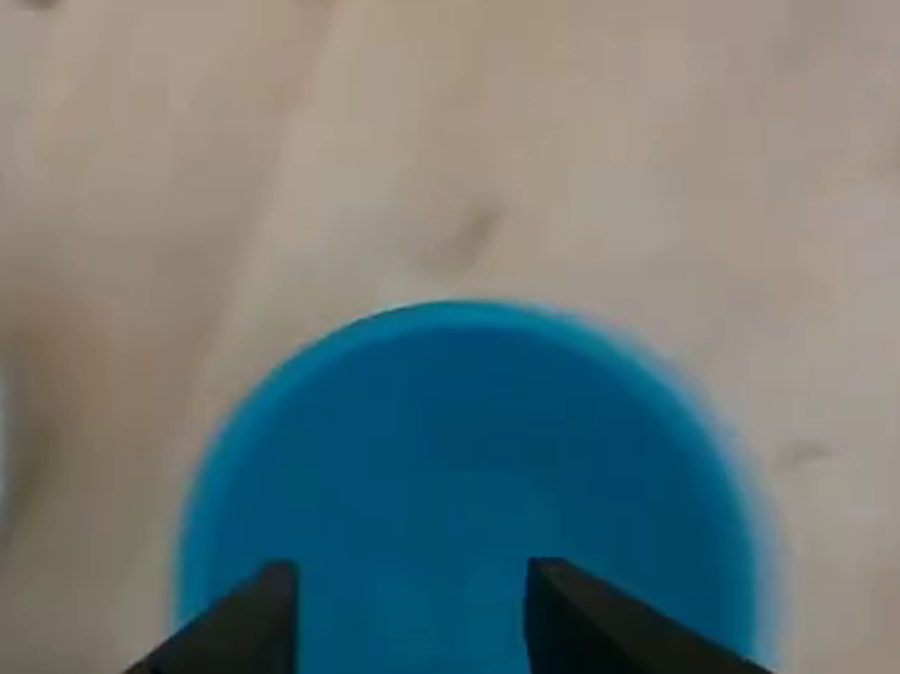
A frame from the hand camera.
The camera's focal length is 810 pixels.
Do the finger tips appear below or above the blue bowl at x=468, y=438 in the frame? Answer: Below.
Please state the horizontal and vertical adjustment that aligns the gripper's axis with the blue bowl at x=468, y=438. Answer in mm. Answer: Right: 33 millimeters, down: 30 millimeters.
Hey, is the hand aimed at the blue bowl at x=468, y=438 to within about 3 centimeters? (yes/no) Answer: No.
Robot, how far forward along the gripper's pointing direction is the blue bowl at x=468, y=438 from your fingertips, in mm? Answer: Roughly 147 millimeters.
